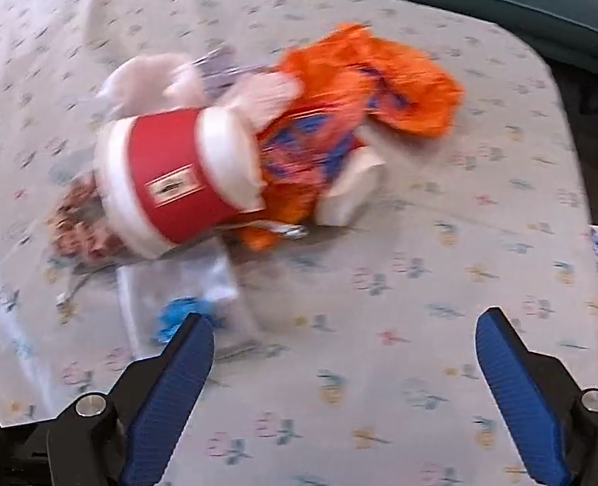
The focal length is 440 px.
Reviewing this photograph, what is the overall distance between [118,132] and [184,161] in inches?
2.16

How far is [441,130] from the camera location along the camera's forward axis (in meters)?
0.318

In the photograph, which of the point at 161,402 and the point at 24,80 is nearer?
the point at 161,402

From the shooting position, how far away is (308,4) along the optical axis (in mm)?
424

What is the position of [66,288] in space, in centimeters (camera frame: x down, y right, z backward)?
(3.3, -15.4, -26.0)

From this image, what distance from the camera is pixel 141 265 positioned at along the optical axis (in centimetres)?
26.8

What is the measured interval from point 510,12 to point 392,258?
30.52 inches

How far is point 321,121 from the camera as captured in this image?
276mm

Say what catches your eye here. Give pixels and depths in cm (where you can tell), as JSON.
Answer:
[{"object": "flower-patterned tablecloth", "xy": [376, 447], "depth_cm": 22.7}, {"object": "clear bag", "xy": [192, 298]}, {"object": "white cup", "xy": [355, 185], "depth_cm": 26.1}, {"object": "red paper cup", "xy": [171, 178], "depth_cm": 22.5}]

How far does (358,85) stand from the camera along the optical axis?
0.865 feet

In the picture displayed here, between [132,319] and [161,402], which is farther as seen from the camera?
[132,319]

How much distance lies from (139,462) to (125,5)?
49.7 centimetres

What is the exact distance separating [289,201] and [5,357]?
0.218m

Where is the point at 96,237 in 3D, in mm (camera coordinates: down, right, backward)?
(-1, -130, -257)

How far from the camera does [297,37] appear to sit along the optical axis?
1.290 ft

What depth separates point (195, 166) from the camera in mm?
221

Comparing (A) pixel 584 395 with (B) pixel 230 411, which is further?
(B) pixel 230 411

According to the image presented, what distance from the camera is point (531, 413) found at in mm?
78
